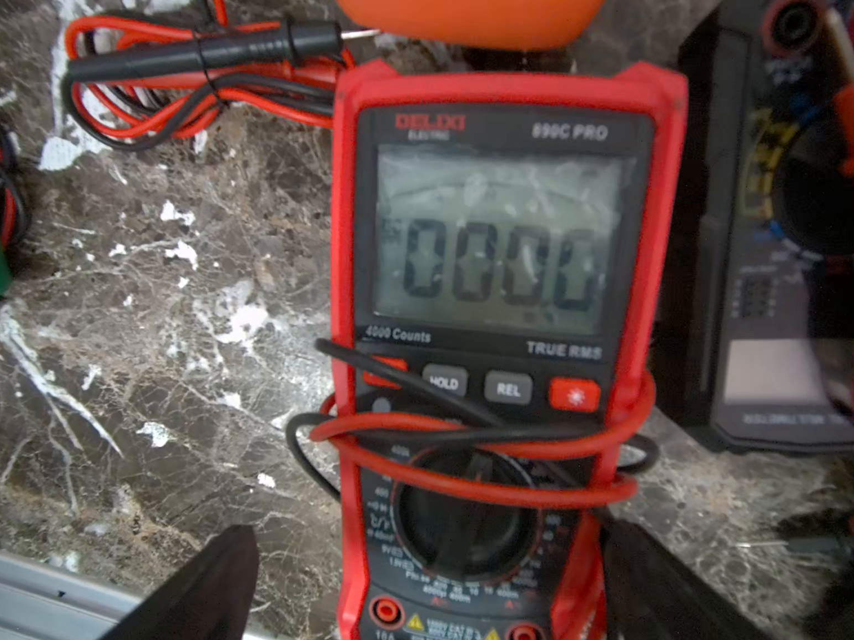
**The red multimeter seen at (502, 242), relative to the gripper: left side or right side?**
right

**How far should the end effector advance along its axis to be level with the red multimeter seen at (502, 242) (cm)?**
1.8

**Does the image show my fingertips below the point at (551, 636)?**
no

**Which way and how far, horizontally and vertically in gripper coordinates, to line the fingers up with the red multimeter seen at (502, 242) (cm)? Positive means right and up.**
1.5, 6.8

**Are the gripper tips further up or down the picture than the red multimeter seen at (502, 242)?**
down

